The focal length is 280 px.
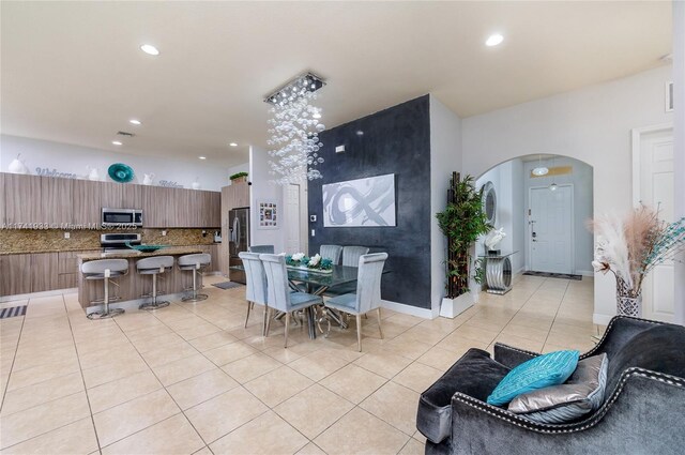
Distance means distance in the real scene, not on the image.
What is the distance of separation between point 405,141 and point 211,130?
3466 mm

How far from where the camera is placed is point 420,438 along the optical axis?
1729 millimetres

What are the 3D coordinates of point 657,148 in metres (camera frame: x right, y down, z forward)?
(3.66, -0.92, 3.23)

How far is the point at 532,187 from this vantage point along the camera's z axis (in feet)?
24.4

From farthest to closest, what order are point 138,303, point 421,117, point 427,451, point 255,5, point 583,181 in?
point 583,181, point 138,303, point 421,117, point 255,5, point 427,451

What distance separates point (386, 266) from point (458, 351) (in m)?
1.67

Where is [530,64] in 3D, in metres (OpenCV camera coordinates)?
(2.05, -1.78, 3.04)

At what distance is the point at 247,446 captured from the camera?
1678mm

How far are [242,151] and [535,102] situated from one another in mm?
5712

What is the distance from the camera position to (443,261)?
4.14m

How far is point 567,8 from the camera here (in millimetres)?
2238

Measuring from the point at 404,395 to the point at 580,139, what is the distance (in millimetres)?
3868

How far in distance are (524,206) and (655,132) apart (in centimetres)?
461

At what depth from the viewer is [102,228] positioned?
6.02 meters

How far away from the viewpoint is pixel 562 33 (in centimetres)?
254

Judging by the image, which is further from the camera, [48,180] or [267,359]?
[48,180]

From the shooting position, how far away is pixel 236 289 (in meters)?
5.74

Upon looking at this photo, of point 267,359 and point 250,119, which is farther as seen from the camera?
point 250,119

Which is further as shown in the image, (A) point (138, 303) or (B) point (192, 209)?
(B) point (192, 209)

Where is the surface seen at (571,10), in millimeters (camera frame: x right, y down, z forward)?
(1857, -1766, 2262)

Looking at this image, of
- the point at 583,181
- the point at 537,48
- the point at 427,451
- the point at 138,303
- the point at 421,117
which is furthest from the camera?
the point at 583,181

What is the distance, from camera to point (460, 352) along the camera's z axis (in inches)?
112

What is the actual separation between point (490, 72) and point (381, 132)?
1607 millimetres
